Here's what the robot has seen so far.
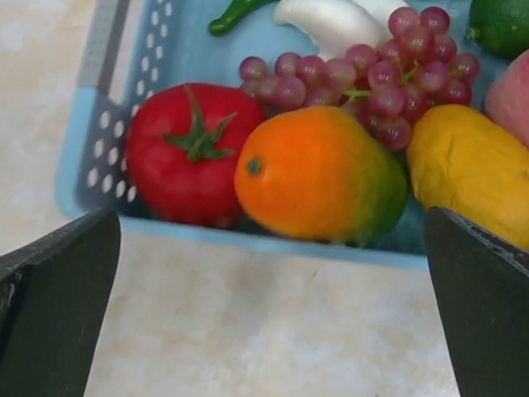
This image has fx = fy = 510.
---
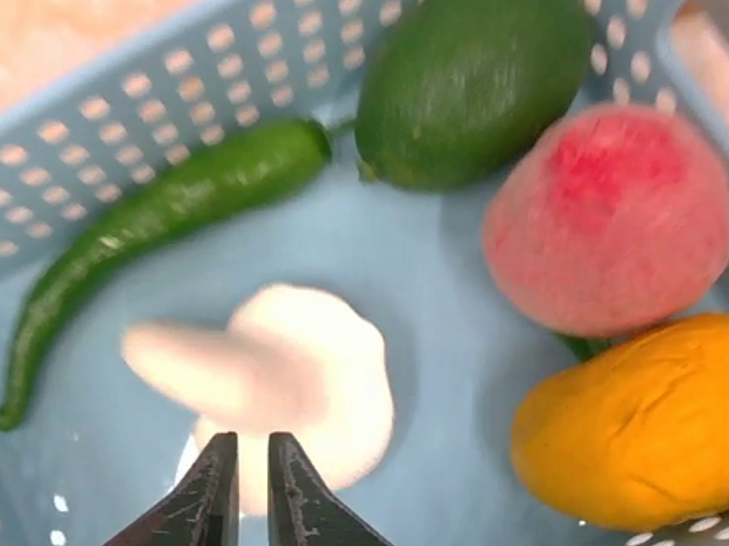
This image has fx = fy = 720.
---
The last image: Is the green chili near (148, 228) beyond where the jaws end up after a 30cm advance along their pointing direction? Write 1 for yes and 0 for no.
0
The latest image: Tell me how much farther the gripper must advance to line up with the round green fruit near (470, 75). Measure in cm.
The round green fruit near (470, 75): 12.9cm.
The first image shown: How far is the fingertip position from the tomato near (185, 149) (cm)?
Roughly 11.6cm.
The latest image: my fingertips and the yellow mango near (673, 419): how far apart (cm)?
Roughly 12.0cm.
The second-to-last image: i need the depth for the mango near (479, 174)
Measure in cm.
The camera is 24.1cm from the mango near (479, 174).
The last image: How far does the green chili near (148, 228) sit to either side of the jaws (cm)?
Maybe 4.1cm to the left.
